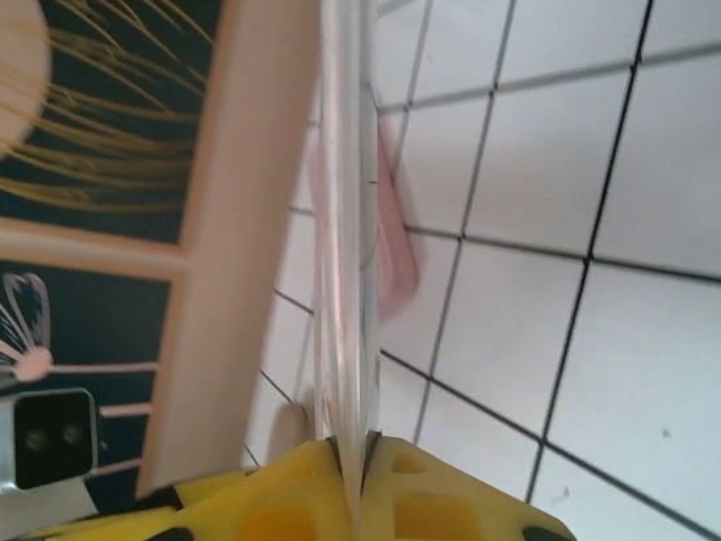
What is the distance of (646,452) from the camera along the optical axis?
23.2 centimetres

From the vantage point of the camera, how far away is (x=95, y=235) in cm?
56.4

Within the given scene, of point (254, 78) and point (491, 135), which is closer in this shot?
point (491, 135)

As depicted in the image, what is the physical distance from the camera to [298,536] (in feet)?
0.231

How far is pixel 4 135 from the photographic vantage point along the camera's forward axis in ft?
1.686

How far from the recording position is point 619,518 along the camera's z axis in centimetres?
23.7

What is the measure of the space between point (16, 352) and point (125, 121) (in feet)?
0.914

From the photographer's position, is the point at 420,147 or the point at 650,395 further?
the point at 420,147

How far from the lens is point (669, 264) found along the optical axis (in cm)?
23.6

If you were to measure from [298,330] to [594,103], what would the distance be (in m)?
0.366

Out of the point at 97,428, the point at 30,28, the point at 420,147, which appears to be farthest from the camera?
the point at 30,28

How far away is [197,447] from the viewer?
2.135 ft

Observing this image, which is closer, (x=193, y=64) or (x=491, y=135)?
(x=491, y=135)

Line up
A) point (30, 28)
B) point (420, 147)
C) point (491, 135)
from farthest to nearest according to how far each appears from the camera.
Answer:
point (30, 28)
point (420, 147)
point (491, 135)

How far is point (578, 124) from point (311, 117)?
373 millimetres

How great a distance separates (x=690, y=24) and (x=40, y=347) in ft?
2.053

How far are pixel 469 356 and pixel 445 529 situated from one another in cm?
26.8

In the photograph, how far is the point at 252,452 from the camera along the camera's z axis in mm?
619

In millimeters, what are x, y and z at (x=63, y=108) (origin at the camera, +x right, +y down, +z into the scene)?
(-312, -170, 534)

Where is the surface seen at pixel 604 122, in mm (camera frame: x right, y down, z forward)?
(127, -77, 274)

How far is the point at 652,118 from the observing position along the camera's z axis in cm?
25.3

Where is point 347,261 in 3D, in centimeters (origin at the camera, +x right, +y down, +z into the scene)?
(-0.2, -0.2, 9.5)

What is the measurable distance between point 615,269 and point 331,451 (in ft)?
0.717
